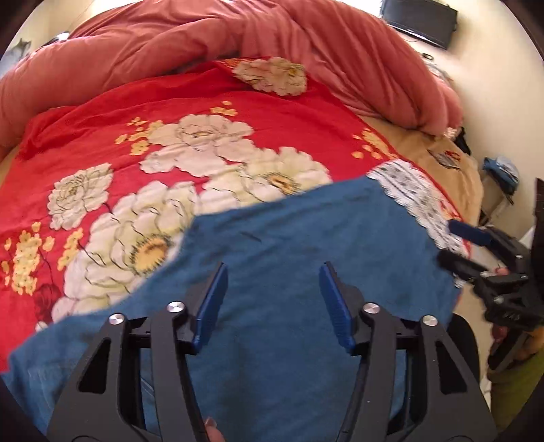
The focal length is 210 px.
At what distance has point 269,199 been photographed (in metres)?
0.214

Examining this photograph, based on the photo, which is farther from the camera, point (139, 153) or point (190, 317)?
point (139, 153)

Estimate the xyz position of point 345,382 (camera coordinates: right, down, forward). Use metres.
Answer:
(0.051, 0.114, 0.105)

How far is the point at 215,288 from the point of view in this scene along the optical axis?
9.3 centimetres

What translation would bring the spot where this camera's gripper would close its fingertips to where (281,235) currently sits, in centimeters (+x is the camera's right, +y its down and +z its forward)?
(0.8, -1.9, 4.3)

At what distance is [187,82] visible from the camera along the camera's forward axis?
0.354m

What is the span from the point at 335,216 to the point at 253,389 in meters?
0.165

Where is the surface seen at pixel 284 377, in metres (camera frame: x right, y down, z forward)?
(0.008, 0.102, 0.105)

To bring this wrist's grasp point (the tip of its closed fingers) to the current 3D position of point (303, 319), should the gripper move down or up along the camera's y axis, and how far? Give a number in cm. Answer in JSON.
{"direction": "down", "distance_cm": 3.7}

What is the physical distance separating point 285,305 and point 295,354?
37 mm

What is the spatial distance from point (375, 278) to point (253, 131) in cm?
26.3

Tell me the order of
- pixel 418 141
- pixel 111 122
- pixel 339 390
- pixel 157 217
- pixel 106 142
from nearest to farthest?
pixel 339 390, pixel 157 217, pixel 106 142, pixel 111 122, pixel 418 141

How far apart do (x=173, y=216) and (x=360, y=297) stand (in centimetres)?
17.2

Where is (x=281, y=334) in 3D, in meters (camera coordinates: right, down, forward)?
(0.006, 0.078, 0.124)

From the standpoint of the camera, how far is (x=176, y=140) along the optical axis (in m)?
0.263

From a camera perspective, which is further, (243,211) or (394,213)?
(394,213)

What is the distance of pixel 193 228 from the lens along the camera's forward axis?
0.159m

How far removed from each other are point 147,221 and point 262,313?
13.5cm

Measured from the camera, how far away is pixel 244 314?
13.0 cm

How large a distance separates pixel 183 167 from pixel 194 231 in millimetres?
111

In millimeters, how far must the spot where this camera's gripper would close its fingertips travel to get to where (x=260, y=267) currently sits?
25

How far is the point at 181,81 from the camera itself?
1.157ft

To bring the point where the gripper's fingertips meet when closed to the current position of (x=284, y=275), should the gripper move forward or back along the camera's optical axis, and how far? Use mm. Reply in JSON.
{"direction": "forward", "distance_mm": 22}

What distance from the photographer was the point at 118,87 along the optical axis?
0.957 ft

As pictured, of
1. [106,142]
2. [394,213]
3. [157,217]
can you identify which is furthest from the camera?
[106,142]

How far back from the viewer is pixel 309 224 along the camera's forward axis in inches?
7.31
